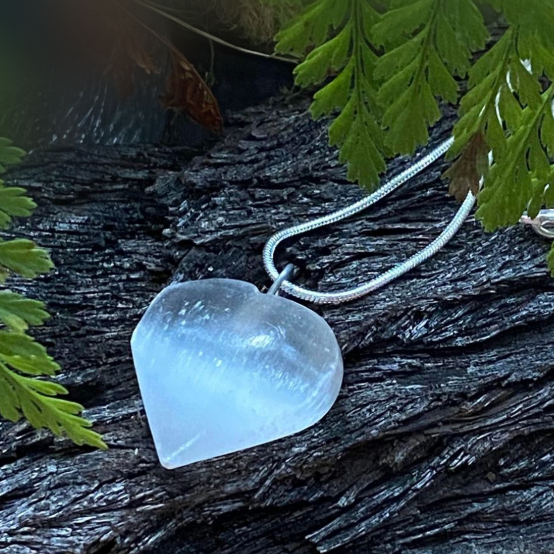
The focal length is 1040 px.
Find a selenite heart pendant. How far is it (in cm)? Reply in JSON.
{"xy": [231, 369], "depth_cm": 14.9}
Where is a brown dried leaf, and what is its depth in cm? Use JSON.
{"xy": [191, 92], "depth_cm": 17.9}
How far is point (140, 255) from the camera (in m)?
0.173
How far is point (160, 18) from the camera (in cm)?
17.8
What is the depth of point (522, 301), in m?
0.167
